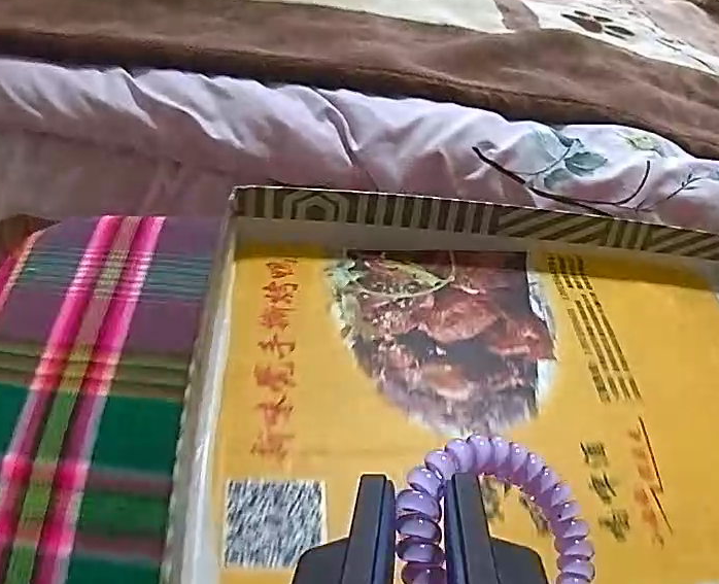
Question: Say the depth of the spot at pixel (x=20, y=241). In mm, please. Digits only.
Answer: 627

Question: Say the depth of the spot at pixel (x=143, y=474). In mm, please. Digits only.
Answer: 241

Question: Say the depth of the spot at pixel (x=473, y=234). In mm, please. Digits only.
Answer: 361

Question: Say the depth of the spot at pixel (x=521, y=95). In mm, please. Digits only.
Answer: 671

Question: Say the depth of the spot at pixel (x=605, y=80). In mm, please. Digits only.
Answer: 799

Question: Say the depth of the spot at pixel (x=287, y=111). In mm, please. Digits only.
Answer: 597

